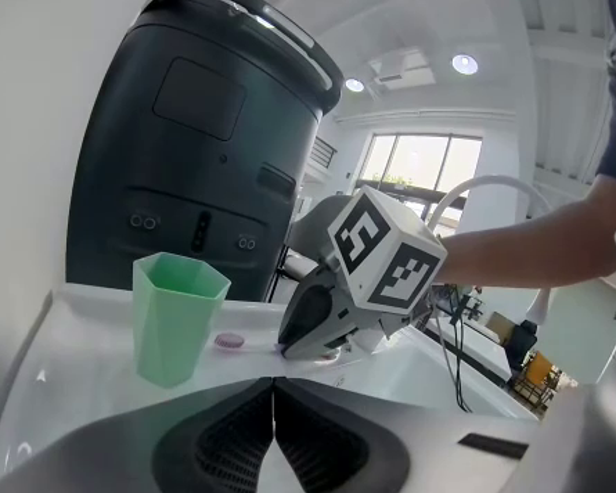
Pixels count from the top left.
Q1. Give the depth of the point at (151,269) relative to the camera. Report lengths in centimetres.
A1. That's 12.9 centimetres.

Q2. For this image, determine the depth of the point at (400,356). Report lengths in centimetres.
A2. 38.1 centimetres.

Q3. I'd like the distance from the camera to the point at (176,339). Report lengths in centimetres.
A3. Maybe 11.1 centimetres.

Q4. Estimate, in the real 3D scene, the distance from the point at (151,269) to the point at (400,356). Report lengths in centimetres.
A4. Around 44.8 centimetres, point to point.

